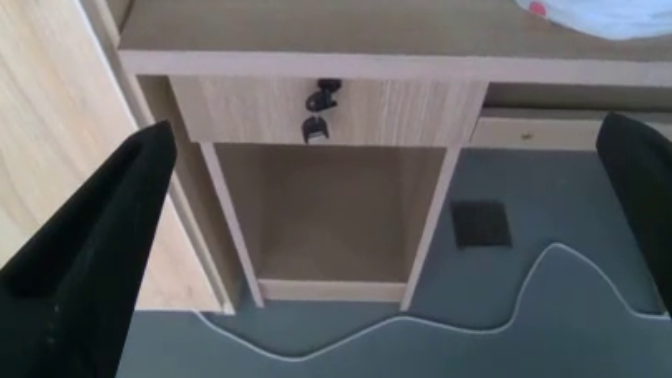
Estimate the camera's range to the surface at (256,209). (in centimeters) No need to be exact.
Its depth is about 88 centimeters.

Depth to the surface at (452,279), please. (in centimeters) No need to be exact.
Close to 106 centimeters.

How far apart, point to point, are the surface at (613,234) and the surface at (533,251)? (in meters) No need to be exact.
The distance is about 0.18 meters.

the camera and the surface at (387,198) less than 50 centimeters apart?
no

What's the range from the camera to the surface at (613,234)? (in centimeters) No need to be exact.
The camera is 112 centimeters from the surface at (613,234).

